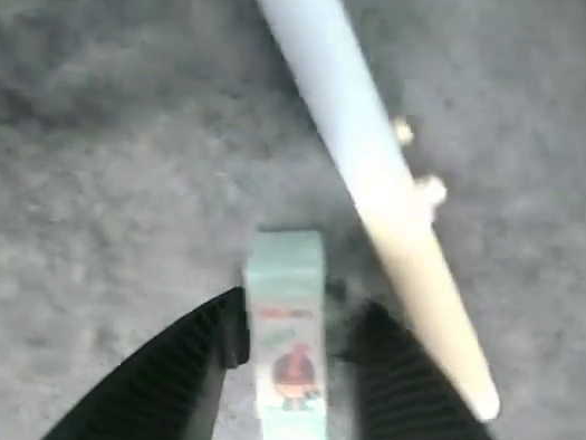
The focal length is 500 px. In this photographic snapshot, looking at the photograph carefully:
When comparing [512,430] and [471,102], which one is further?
[512,430]

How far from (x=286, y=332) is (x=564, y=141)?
68 millimetres

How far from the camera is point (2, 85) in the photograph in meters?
0.100

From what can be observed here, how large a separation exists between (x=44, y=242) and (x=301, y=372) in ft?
0.218

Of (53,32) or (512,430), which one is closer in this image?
(53,32)

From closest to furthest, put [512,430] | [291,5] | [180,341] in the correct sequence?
[291,5] → [180,341] → [512,430]

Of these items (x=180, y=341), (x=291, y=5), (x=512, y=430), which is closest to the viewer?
(x=291, y=5)

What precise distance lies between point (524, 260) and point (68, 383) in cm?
12.0

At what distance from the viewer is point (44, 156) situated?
0.349 ft

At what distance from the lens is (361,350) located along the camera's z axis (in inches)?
4.25

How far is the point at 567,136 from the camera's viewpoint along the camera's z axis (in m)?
0.098

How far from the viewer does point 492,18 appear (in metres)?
0.089

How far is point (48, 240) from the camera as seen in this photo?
0.116 m

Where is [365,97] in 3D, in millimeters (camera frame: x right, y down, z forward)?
(13, -22, 91)

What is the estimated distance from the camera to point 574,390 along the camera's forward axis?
126mm

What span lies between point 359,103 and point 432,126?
0.017 meters

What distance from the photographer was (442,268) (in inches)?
4.28

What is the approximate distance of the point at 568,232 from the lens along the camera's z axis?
0.351 ft

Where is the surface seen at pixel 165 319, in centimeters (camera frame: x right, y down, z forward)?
(-3.2, 2.5, 12.5)

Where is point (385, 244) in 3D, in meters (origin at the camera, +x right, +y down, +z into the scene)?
(0.019, 0.005, 0.105)

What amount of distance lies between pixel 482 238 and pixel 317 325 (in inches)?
1.59

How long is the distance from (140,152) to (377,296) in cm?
6.2

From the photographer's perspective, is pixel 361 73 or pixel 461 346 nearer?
pixel 361 73
